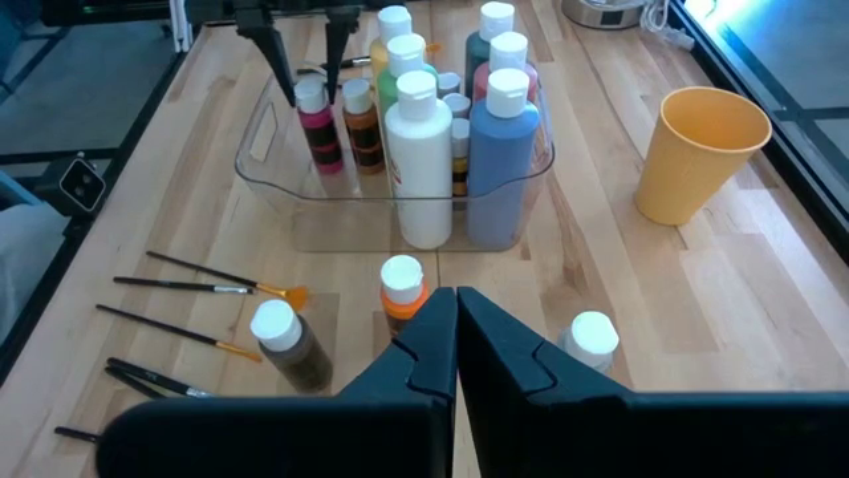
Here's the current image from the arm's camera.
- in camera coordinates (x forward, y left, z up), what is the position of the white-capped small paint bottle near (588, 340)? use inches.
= (9.6, -3.7, -2.3)
